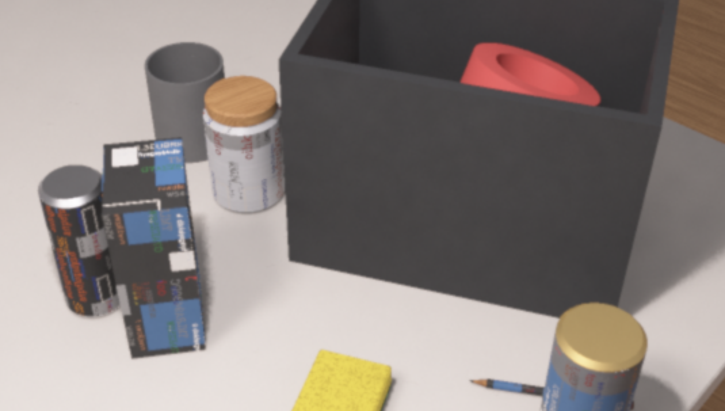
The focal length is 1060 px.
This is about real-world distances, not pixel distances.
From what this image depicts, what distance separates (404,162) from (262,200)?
0.204m

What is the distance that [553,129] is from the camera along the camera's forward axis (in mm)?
808

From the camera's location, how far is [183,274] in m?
0.838

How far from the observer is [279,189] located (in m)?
1.036

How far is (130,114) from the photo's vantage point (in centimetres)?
115.7

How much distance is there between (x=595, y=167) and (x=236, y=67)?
1.774 feet

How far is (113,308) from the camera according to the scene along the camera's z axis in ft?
3.039

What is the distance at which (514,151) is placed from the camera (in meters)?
0.831

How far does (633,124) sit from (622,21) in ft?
0.627

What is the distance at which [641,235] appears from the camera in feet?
3.334

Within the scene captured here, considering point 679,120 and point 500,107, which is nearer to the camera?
point 500,107

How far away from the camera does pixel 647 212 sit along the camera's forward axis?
104.2 centimetres

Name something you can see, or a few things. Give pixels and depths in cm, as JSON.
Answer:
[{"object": "jar", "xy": [244, 143], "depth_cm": 97.4}, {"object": "box", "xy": [153, 246], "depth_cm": 81.4}, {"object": "can", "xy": [590, 384], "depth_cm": 74.4}]

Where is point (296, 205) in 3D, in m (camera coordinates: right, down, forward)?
(-0.059, 0.000, 0.936)

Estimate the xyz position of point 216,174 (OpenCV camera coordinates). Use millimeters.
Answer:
(-139, -30, 1012)

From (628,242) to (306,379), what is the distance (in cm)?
28.3
